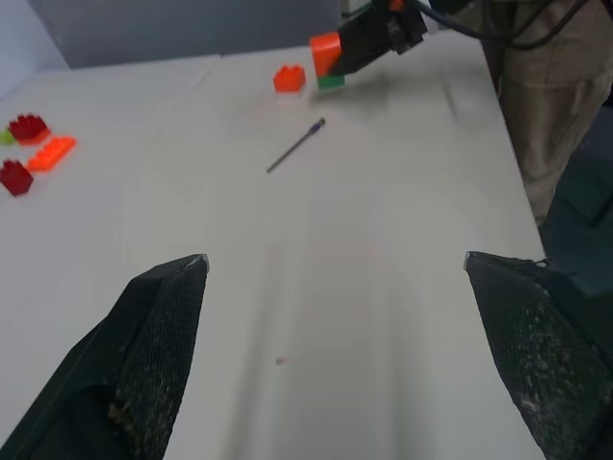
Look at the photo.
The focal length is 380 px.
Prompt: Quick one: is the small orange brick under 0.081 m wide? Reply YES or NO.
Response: YES

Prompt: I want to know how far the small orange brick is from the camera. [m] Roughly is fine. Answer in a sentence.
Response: It's about 0.48 m away.

